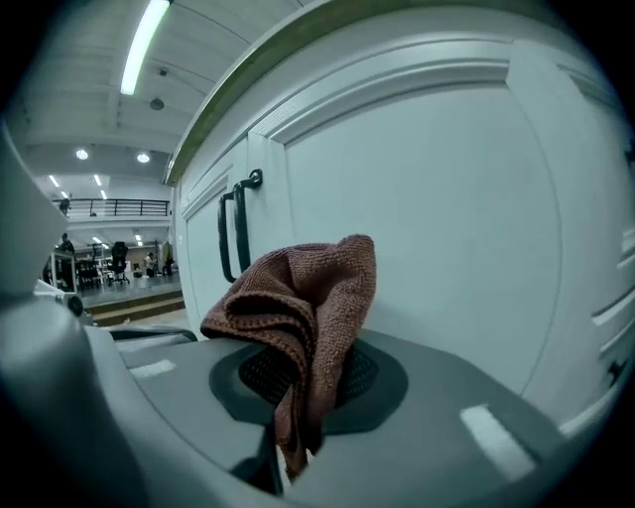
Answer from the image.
Query: What's the 3D distance the spot at pixel (x=336, y=223) to the door panel seen at (x=437, y=219)?
Result: 6.2 centimeters
Query: Give me the depth of the door panel seen at (x=437, y=219).
Result: 7.0 centimeters
Query: Distance from camera: which is greater, the spot at pixel (x=416, y=248) or the spot at pixel (x=336, y=223)?
Result: The spot at pixel (x=336, y=223)
